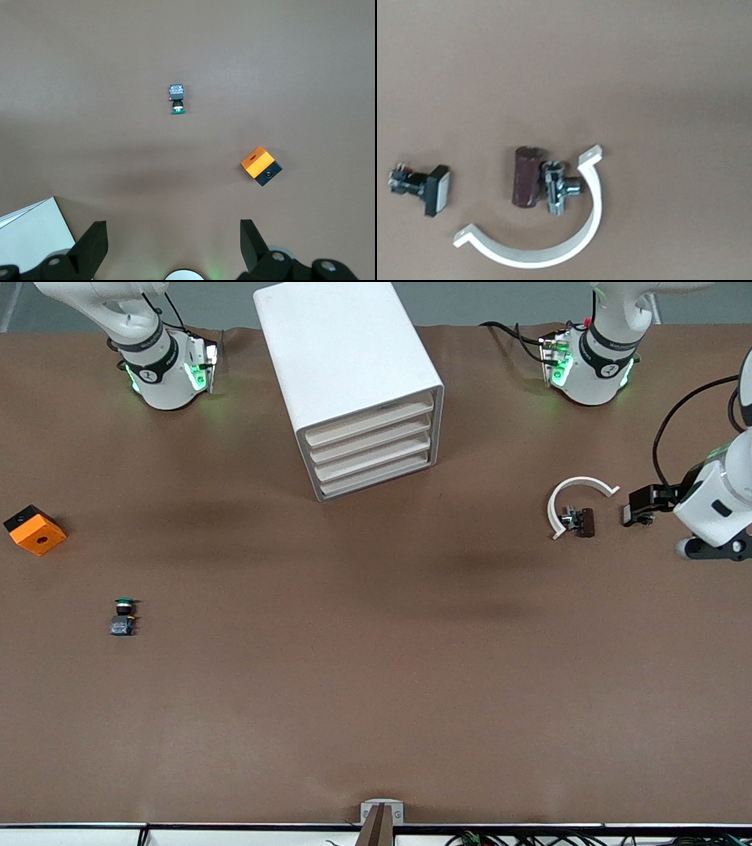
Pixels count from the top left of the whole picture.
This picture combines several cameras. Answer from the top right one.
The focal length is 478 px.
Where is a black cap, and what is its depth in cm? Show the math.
Pixel: (421, 188)
Opposite edges: (391, 189), (448, 191)
Apparent size = √((448 - 391)² + (191 - 189)²) = 57 px
Physical size ≈ 6.4 cm
Depth = focal length · physical size / apparent size = 478 · 6.4 / 57 = 53.7 cm
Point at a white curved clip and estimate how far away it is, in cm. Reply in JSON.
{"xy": [530, 259], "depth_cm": 55.3}
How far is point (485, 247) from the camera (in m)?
0.545
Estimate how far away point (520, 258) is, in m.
0.554
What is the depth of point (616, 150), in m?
0.506
